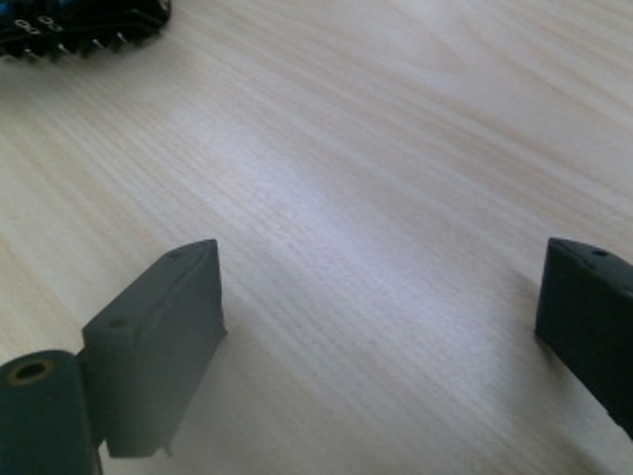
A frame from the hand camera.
Relative to the camera, the car at column 62, row 24 sits at a depth of 14 cm.
Seen from the camera, point column 544, row 331 lies at a depth of 9 cm.
Measured point to point, the car at column 62, row 24 and point column 149, row 123 are 4 cm apart.
The z-distance from the camera to point column 554, row 337 is 8 cm.
